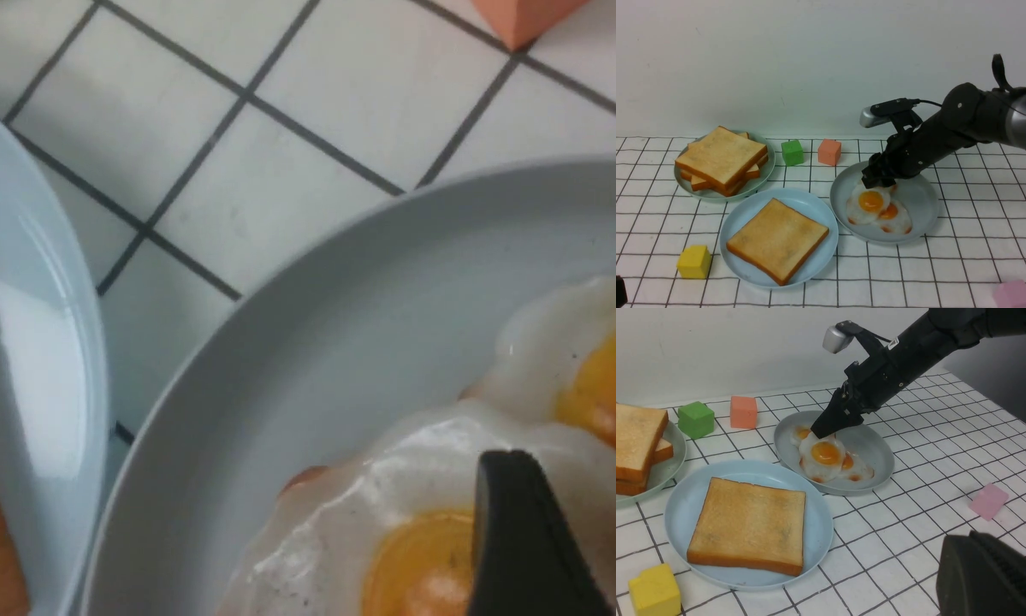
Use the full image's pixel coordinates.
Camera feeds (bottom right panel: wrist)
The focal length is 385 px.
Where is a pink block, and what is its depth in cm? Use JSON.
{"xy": [989, 501], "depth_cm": 55.5}
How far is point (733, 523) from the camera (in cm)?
41.2
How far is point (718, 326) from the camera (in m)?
0.557
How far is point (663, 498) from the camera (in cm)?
44.0
